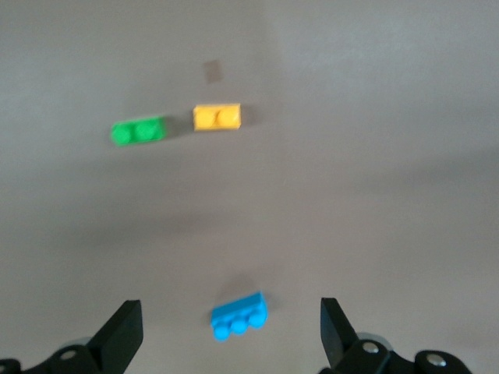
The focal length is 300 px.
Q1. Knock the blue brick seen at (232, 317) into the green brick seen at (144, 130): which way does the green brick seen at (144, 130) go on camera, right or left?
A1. left

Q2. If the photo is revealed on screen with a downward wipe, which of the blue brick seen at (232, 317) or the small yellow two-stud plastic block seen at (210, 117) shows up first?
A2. the small yellow two-stud plastic block

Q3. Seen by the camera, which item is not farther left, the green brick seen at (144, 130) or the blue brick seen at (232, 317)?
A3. the blue brick

